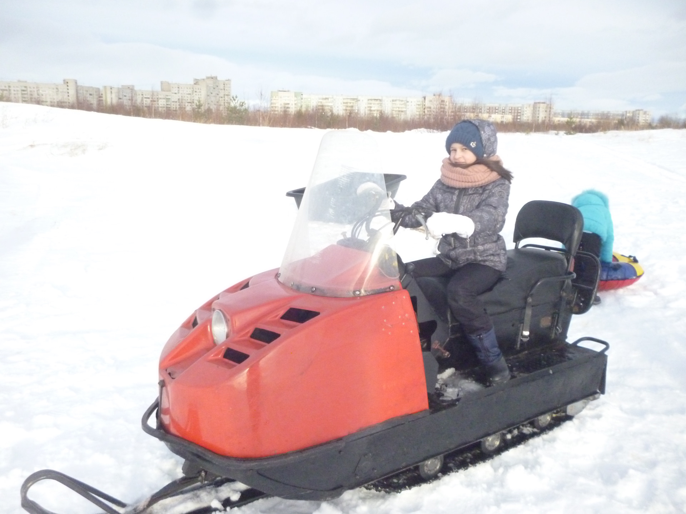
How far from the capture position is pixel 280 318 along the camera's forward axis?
6.88 feet

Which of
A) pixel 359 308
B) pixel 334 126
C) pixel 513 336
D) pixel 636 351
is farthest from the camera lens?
pixel 334 126

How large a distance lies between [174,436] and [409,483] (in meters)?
0.99

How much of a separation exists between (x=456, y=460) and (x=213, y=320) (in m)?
1.27

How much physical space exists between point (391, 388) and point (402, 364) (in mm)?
97

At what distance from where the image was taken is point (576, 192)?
403 inches

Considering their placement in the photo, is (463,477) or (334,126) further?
(334,126)

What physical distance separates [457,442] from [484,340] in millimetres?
471

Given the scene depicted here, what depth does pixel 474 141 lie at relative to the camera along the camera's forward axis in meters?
2.74

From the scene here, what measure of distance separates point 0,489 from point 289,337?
1498 millimetres

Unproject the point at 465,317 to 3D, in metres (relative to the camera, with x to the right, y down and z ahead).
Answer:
(0.56, 0.27, 2.52)

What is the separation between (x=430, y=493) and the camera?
2318 mm

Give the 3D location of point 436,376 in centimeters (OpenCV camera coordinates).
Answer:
(41, 52, 242)

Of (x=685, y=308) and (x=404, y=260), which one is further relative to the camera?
(x=404, y=260)

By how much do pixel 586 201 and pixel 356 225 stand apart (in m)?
3.39

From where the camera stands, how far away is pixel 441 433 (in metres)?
2.34

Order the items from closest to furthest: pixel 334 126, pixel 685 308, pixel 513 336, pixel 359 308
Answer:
pixel 359 308 < pixel 513 336 < pixel 685 308 < pixel 334 126

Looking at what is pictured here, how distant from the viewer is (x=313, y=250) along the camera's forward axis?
2.30 m

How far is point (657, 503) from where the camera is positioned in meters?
2.27

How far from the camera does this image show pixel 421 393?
2232mm

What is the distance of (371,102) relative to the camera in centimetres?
3244

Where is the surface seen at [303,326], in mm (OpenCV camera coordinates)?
(-139, 246, 1959)

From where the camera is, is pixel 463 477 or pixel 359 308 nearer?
pixel 359 308
